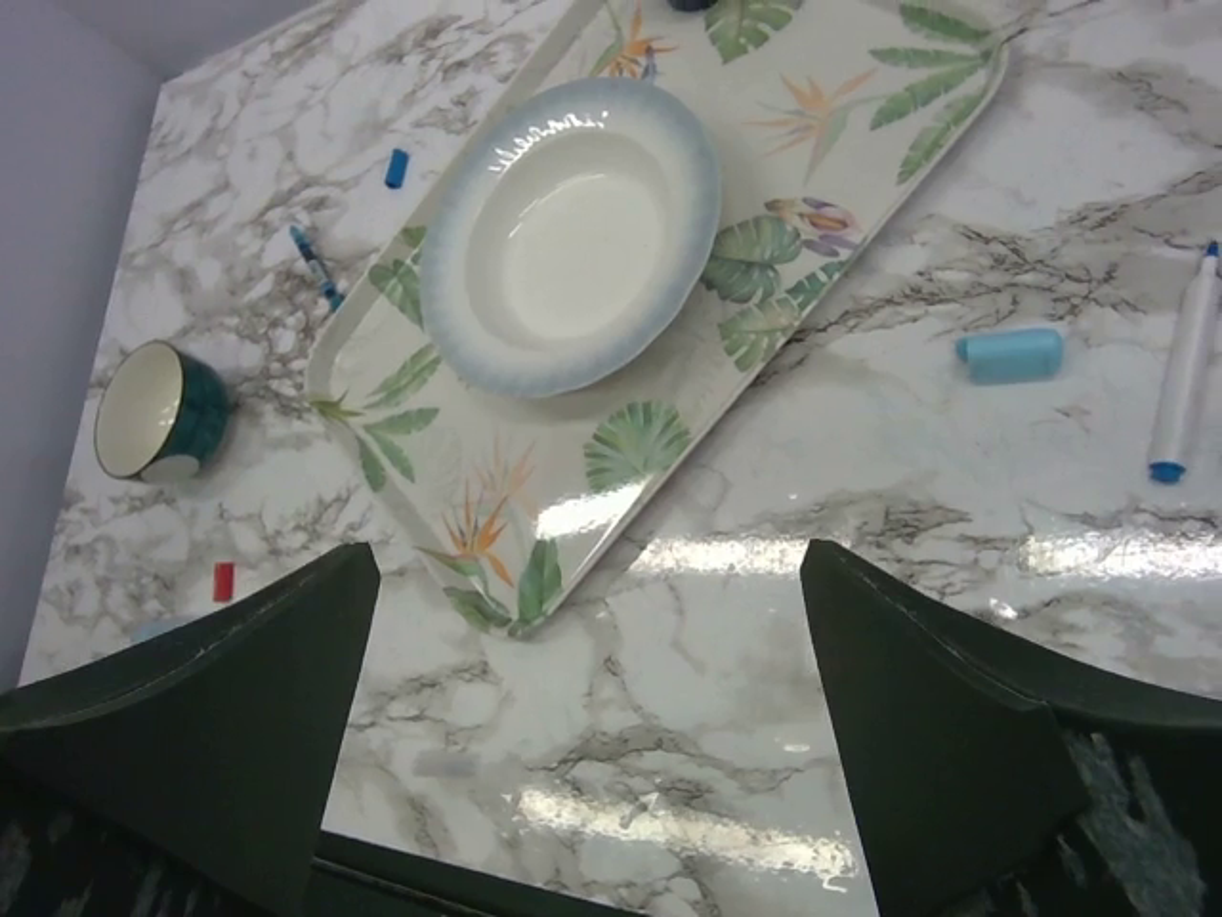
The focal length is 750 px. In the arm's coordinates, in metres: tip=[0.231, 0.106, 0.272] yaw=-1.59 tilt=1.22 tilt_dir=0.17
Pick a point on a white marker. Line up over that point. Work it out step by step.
White marker: pixel (1180, 400)
Where the gripper would land: (846, 640)
Gap right in the image: about 0.155 m
Gap up in the image: about 0.095 m
Image right, in the arm's axes = (cos(yaw), sin(yaw)) = (cos(-1.59), sin(-1.59)) = (-0.019, -1.000)
Image up, in the arm's axes = (-sin(yaw), cos(yaw)) = (1.000, -0.019)
Move = gap right * image right + gap up * image up = 0.155 * (-0.019, -1.000) + 0.095 * (1.000, -0.019) = (0.092, -0.157) m
New position = tip + move = (0.231, 0.106) + (0.092, -0.157) = (0.323, -0.051) m
Length of the move = sqrt(0.092^2 + (-0.157)^2) = 0.182 m
Lined up already (within 0.02 m)? 0.182 >= 0.02, so no
